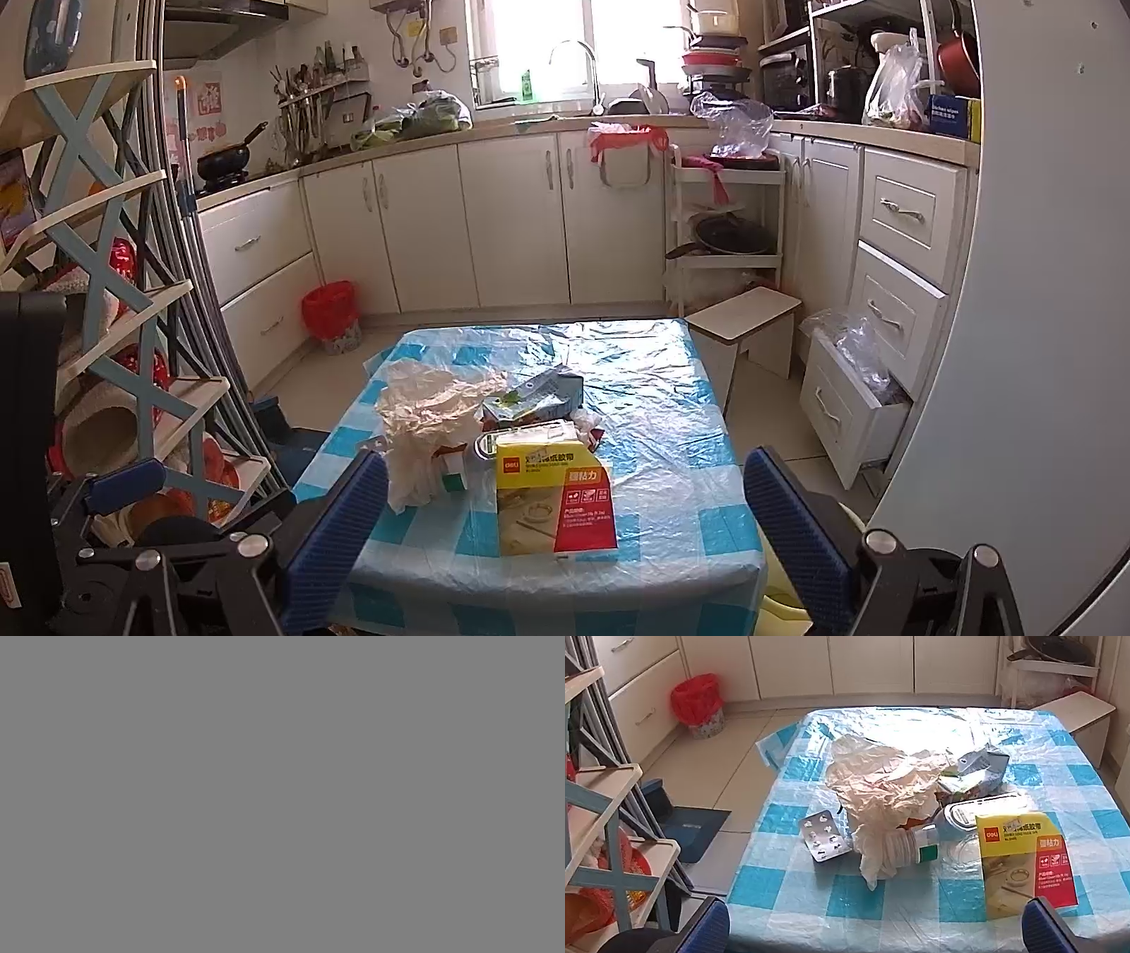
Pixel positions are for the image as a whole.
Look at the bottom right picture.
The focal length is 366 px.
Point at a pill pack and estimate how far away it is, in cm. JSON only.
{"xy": [824, 837], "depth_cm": 44.1}
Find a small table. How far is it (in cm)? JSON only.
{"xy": [817, 917], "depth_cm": 34.8}
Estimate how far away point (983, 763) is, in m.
0.483
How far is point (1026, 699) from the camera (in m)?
1.331
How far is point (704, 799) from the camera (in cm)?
122.2
